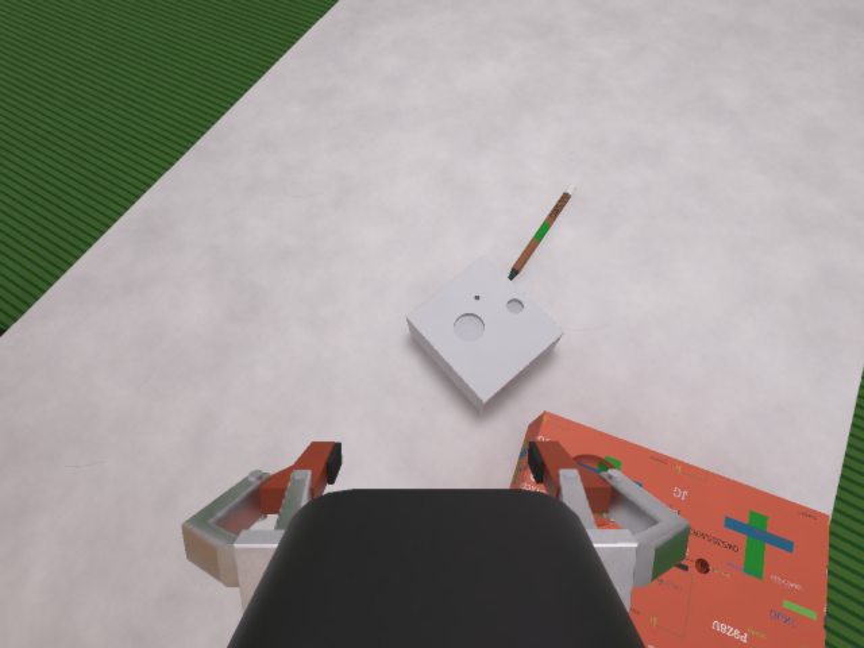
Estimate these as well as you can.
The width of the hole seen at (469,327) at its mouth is 2.4 cm.
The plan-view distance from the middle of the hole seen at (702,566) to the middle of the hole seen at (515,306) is 19.3 cm.
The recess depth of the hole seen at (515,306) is 0.6 cm.
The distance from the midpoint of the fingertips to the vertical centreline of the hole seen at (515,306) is 13.3 cm.
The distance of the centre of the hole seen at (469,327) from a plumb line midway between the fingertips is 10.4 cm.
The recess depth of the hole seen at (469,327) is 0.5 cm.
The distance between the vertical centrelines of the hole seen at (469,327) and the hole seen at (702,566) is 19.9 cm.
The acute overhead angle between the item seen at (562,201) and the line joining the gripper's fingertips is 56 degrees.
